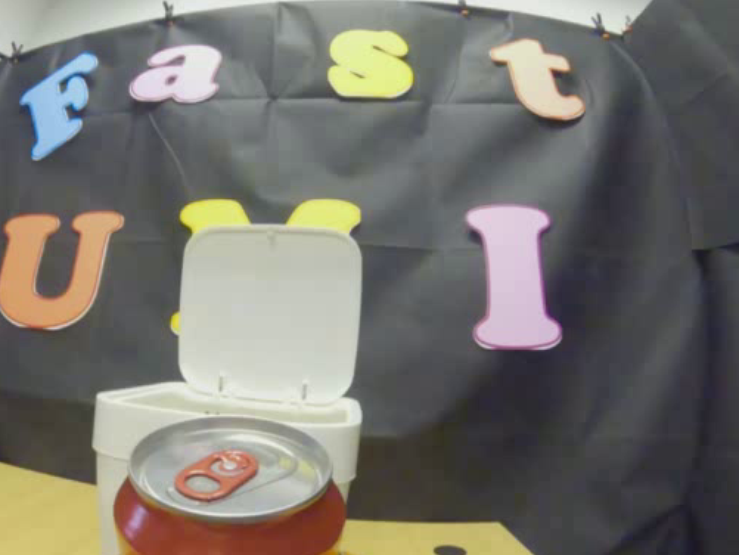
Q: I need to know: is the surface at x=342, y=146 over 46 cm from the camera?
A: Yes.
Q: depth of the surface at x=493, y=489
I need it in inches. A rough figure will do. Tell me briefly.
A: Seen from the camera, the surface at x=493, y=489 lies at a depth of 31 in.
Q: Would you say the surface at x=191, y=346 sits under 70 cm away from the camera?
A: Yes.
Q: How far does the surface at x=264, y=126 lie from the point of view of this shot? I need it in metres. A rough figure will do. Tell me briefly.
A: Measured from the camera, the surface at x=264, y=126 is 0.96 m away.
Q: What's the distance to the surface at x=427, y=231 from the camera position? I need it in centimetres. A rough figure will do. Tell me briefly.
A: From the viewpoint of this photo, the surface at x=427, y=231 is 89 cm away.
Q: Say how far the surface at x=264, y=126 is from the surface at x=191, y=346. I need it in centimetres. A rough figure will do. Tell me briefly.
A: Measured point to point, the surface at x=264, y=126 and the surface at x=191, y=346 are 66 cm apart.
